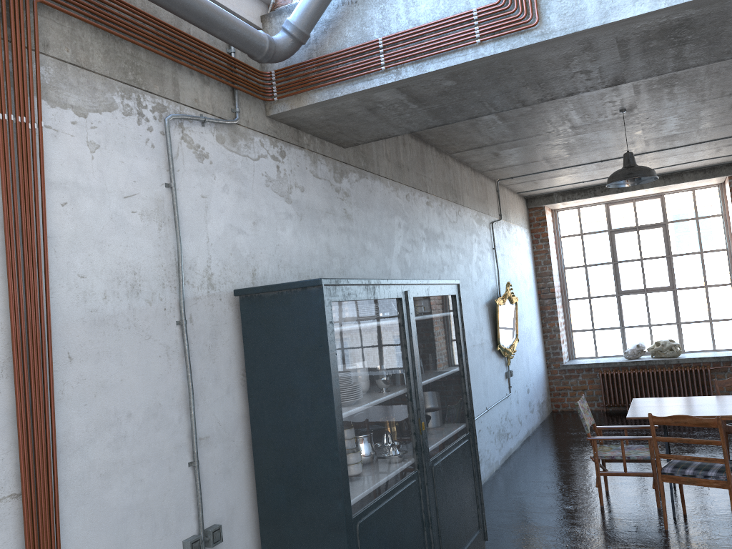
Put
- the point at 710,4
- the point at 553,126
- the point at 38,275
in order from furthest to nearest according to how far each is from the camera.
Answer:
the point at 553,126
the point at 710,4
the point at 38,275

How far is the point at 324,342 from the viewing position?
10.8 feet

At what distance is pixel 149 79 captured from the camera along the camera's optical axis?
10.5ft

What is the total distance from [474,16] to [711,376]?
9.03 metres

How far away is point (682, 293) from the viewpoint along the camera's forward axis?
36.8 feet

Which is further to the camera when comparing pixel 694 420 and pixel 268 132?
pixel 694 420

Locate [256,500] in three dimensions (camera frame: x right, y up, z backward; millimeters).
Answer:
(-614, -1270, -3569)

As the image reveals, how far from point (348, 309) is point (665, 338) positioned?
31.1ft

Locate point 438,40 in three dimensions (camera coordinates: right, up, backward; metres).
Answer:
(0.41, 1.32, -3.57)

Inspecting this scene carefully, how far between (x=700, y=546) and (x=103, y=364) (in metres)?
4.73

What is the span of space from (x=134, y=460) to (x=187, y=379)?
1.54 ft

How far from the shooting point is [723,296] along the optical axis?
10.9m

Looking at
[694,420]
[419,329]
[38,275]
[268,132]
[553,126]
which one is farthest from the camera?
[553,126]

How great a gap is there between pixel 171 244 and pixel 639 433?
314 inches

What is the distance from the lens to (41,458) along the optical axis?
238cm

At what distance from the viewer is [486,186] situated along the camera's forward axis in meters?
9.07

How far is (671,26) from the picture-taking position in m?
3.33

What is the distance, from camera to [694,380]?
33.6 ft

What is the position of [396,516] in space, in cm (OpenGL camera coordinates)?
(18, -146, -381)

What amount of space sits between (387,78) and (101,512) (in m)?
2.71

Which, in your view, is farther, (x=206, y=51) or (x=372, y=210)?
(x=372, y=210)

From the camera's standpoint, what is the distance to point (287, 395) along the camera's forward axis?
3.39 meters

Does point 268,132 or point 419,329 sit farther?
point 419,329
